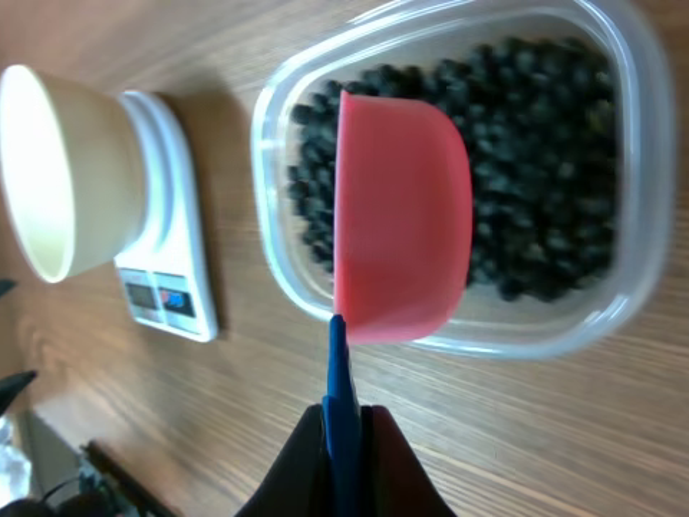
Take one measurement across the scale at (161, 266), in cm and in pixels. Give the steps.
Actual size ≈ 21.6 cm
Opposite edges: (135, 92), (171, 332)
Size in pixels = √((171 - 135)² + (332 - 92)²) = 243 px
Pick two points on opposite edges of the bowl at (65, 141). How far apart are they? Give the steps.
Actual size ≈ 14.1 cm
Opposite edges: (47, 75), (95, 265)
Size in pixels = √((95 - 47)² + (265 - 75)²) = 196 px
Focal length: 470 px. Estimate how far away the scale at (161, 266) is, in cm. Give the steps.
Depth = focal length × actual size / size in pixels = 470 × 21.6 / 243 = 41.8 cm
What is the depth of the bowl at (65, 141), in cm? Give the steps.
Depth = focal length × actual size / size in pixels = 470 × 14.1 / 196 = 33.8 cm
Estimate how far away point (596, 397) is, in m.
0.20
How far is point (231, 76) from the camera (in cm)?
33.7
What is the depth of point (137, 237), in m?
0.38
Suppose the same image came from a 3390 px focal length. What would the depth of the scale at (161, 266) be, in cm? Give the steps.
Depth = focal length × actual size / size in pixels = 3390 × 21.6 / 243 = 301.3 cm
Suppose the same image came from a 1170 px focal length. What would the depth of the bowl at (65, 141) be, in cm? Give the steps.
Depth = focal length × actual size / size in pixels = 1170 × 14.1 / 196 = 84.2 cm
